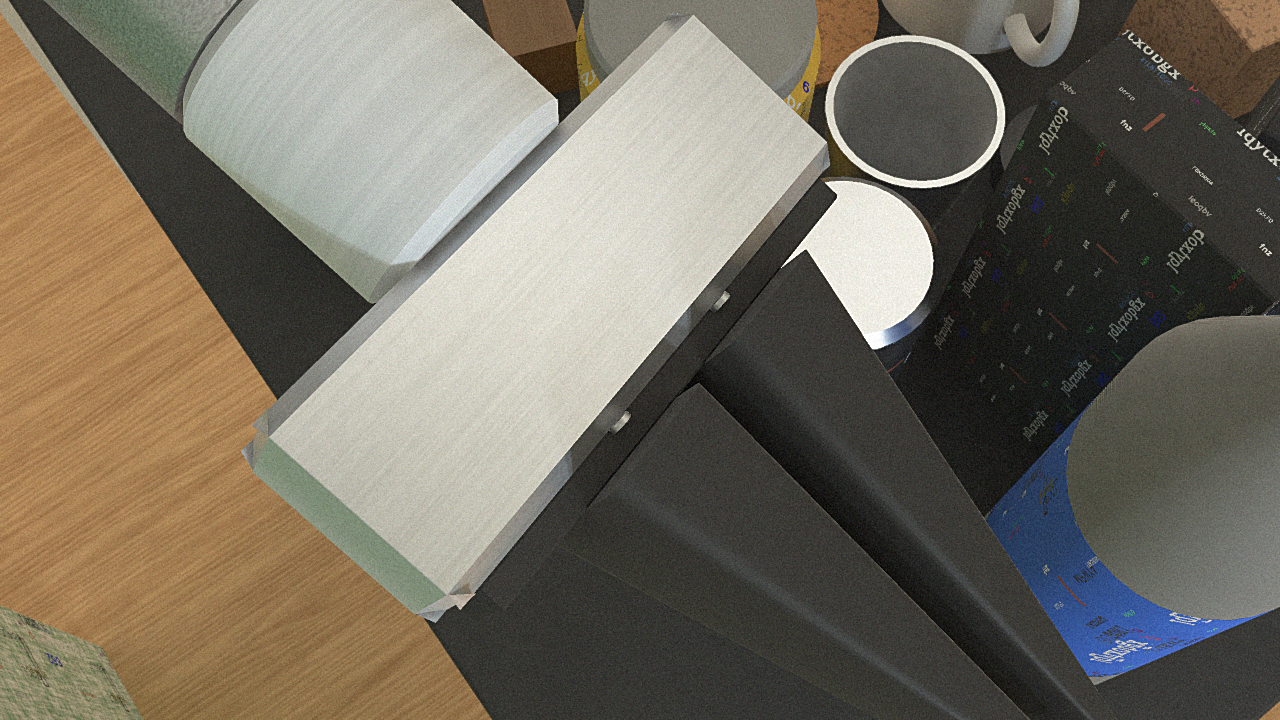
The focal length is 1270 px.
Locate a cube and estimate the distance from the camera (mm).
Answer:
(537, 39), 563 mm

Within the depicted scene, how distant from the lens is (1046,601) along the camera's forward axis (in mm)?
407

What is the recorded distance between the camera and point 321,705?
4.493 ft

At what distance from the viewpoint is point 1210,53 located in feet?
1.786

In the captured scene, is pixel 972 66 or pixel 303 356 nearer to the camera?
pixel 972 66

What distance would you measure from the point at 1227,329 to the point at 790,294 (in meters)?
0.141

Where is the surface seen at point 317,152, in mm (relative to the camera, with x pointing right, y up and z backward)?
(-56, 36, -219)

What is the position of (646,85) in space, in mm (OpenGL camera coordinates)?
(1, 55, -254)

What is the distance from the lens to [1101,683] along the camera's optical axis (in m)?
0.491

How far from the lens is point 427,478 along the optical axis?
0.698 ft

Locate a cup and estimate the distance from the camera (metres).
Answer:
[913, 120], 0.545 metres

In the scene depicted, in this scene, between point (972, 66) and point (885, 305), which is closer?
point (885, 305)

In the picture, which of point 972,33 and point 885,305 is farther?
point 972,33

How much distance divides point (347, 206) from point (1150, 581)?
0.788 feet

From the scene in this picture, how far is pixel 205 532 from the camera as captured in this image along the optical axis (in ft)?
4.733

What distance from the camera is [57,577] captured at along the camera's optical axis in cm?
142.5

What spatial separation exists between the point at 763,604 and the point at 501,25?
397mm

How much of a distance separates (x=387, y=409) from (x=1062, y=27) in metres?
0.411

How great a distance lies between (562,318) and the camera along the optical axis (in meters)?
0.231
